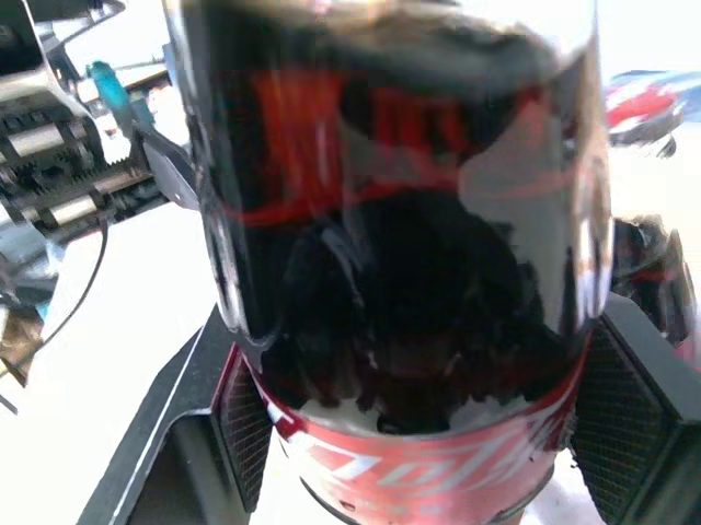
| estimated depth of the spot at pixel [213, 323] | 7.1 cm. |
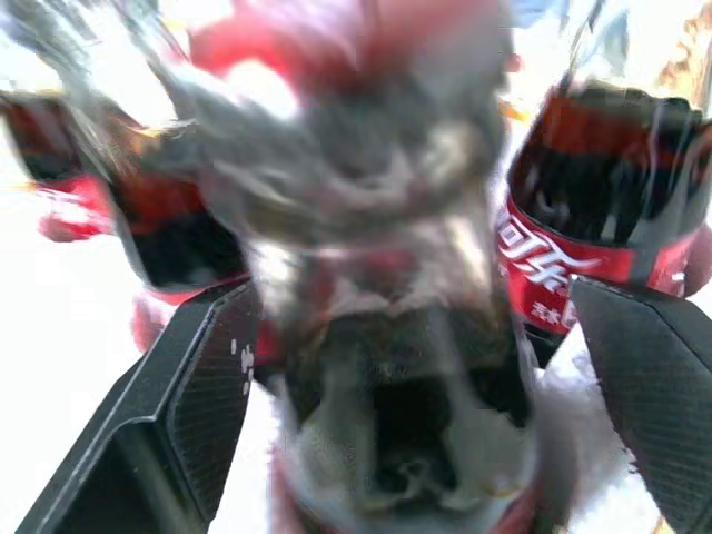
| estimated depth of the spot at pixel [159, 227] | 10.9 cm. |
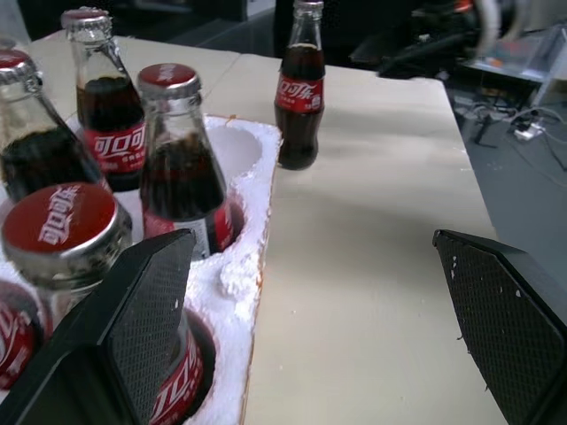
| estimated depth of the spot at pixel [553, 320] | 5.9 cm. |
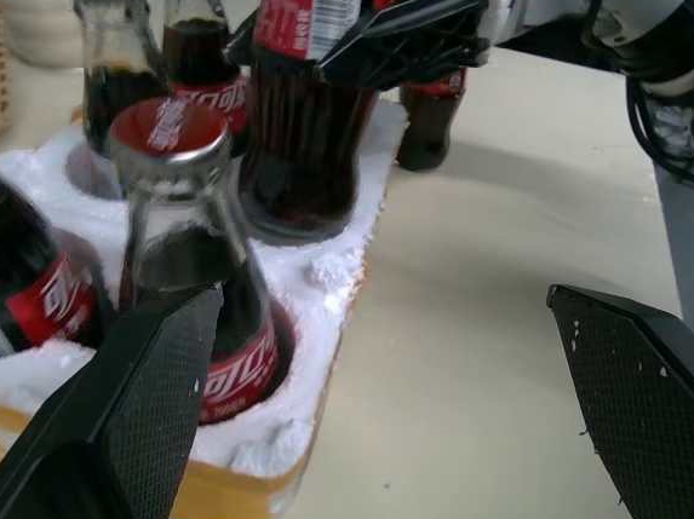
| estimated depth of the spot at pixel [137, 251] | 13.2 cm. |
